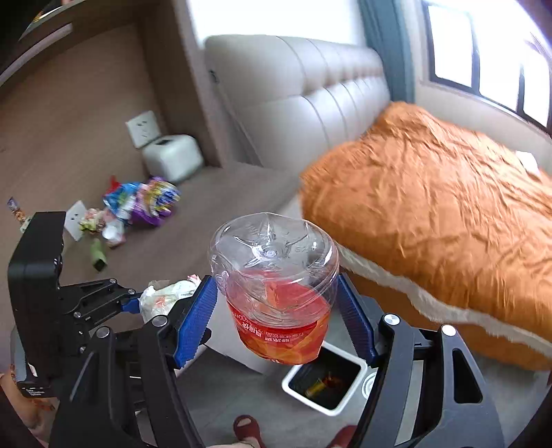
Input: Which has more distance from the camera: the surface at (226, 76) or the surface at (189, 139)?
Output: Probably the surface at (226, 76).
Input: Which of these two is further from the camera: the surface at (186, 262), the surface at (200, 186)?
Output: The surface at (200, 186) is the more distant one.
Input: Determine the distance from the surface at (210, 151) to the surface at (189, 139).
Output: My estimate is 6.1cm.
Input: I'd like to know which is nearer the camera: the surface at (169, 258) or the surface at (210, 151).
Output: The surface at (169, 258) is nearer.
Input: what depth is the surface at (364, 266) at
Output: Roughly 63.3cm.
